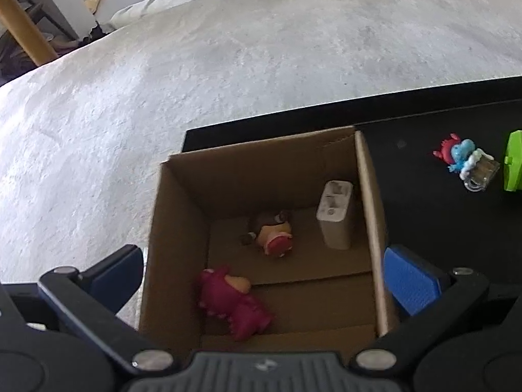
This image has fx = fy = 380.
If you subtract the horizontal image position of the magenta plastic dinosaur toy from that of the upright white rectangular charger block at (336, 215), measured from the left edge, is the result positive? Yes.
Would 'it's to the left of the upright white rectangular charger block at (336, 215)' be a correct hint for locating the magenta plastic dinosaur toy in this photo? Yes.
